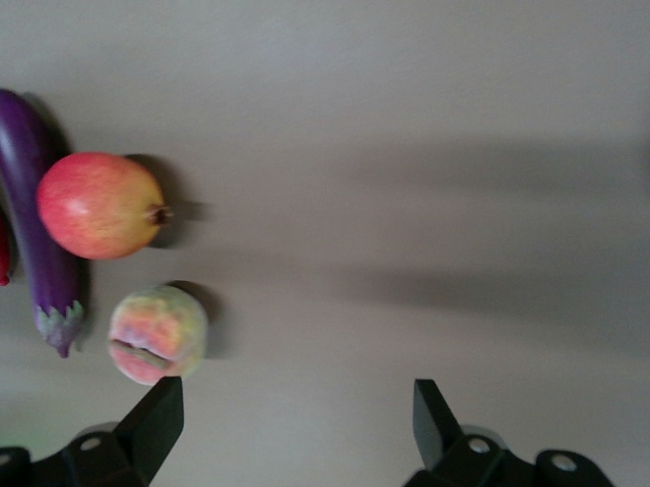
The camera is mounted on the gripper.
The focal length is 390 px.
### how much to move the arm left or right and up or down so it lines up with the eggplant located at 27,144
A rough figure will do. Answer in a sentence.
Shift 211 mm to the left and 119 mm up.

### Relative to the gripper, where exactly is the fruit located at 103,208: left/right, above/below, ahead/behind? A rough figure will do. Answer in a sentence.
Travel 133 mm to the left, 73 mm up and 99 mm forward.

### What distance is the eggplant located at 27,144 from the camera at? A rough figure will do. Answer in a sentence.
Its depth is about 290 mm.

